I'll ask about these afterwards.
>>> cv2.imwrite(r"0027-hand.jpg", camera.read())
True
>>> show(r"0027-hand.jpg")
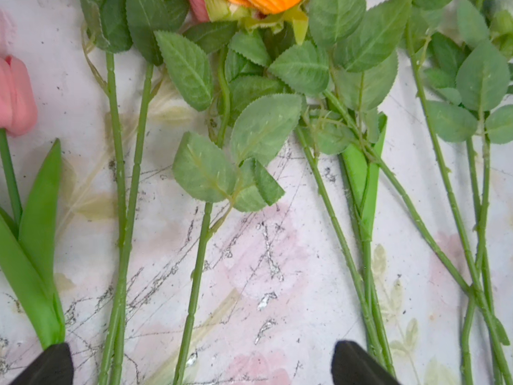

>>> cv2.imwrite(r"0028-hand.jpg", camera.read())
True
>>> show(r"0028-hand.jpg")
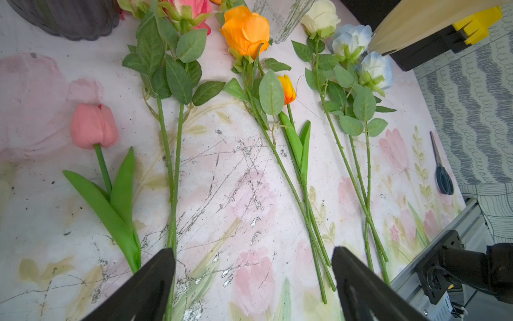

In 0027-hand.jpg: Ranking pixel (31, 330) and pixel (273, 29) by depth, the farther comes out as pixel (273, 29).
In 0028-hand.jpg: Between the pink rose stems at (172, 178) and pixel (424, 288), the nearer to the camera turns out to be the pink rose stems at (172, 178).
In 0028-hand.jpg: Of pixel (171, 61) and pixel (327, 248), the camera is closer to pixel (171, 61).
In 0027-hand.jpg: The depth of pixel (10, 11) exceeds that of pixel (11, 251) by 2.5 cm.
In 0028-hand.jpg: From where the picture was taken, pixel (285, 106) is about 32.1 cm away.
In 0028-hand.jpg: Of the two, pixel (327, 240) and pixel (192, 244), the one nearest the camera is pixel (192, 244).
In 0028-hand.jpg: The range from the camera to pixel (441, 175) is 48.2 cm.
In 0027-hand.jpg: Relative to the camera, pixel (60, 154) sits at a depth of 17.4 cm.
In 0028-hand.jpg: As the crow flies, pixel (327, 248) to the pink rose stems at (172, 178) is 25.9 cm.
